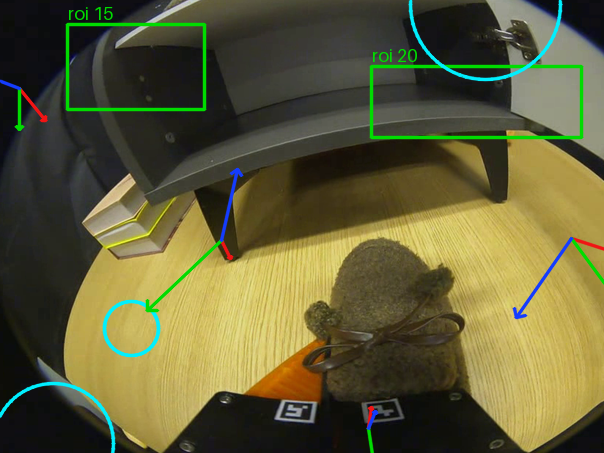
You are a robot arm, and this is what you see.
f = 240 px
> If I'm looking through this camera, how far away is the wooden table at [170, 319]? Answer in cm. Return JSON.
{"result_cm": 19.7}
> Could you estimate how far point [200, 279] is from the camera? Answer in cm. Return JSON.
{"result_cm": 22.8}
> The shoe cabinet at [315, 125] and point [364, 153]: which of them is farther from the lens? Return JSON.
{"result": "point [364, 153]"}
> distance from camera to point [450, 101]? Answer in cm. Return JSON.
{"result_cm": 16.7}
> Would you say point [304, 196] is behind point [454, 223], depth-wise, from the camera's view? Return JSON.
{"result": true}
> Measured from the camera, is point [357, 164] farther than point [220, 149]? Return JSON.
{"result": true}
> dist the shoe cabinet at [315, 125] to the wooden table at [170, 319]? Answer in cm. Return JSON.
{"result_cm": 23.9}
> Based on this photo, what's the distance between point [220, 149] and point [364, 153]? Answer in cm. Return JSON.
{"result_cm": 23.5}
